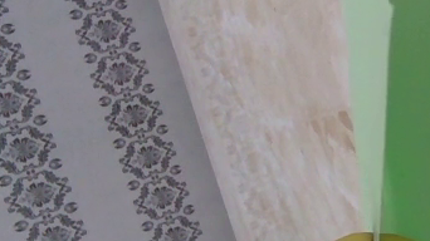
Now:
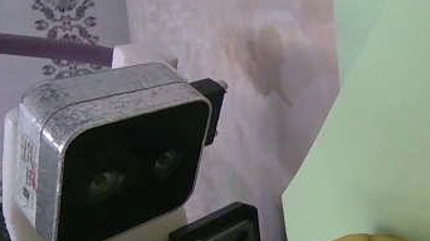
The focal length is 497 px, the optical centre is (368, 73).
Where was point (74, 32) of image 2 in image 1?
[150, 142]
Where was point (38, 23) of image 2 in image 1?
[116, 142]
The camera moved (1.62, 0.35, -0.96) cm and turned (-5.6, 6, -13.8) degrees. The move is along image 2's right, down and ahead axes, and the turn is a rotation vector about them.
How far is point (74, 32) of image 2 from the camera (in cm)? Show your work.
Same point in image 1: (150, 142)
Lens distortion: small
Without the rotation = (150, 142) rotated by (5.6, -6, 13.8) degrees = (81, 33)
Disparity in x = 81 − 74 = 7 px, too small to triangulate
Estimated depth ≈ 64.4 cm
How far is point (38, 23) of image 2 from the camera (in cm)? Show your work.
Same point in image 1: (116, 142)
Lens distortion: too large to triangulate
Estimated depth ≈ 62.4 cm
